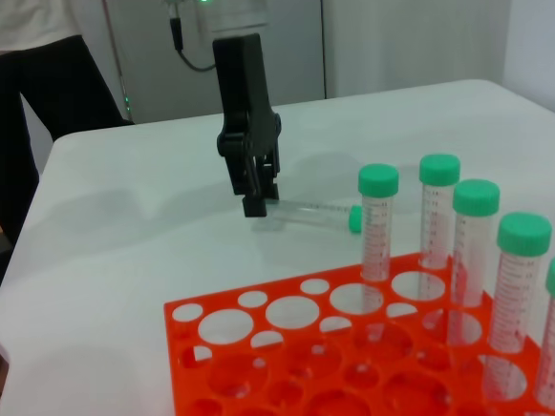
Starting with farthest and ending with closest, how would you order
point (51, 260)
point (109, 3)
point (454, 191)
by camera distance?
1. point (109, 3)
2. point (51, 260)
3. point (454, 191)

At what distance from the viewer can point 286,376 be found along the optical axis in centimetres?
29.9

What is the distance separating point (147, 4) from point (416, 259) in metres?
1.796

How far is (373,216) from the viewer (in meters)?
0.330

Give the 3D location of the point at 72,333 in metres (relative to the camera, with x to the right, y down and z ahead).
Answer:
(-0.144, 0.088, 0.411)

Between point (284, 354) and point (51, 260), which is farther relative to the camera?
point (51, 260)

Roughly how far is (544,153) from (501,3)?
31.2 cm

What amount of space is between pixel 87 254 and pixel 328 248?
206 millimetres

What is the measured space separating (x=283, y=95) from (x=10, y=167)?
1012 millimetres

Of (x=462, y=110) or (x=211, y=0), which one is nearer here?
(x=211, y=0)

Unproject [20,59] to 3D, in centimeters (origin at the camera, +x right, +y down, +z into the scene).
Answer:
(-60.0, -34.8, 136.5)

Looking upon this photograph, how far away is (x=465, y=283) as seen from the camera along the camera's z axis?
317 mm

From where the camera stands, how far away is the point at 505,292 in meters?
0.273

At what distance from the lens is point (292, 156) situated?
0.657 metres

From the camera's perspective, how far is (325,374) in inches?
12.07

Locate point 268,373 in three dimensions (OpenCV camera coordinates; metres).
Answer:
(-0.004, 0.086, 0.304)

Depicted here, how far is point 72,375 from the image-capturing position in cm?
37.5

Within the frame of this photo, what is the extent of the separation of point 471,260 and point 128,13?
1.856 meters

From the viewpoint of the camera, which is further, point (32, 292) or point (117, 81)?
point (117, 81)

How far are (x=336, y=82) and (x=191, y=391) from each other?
5.621 ft

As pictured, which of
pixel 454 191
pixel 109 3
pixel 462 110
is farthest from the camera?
pixel 109 3

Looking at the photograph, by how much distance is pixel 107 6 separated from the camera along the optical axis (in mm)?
1908

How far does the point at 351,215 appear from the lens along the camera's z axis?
0.525m
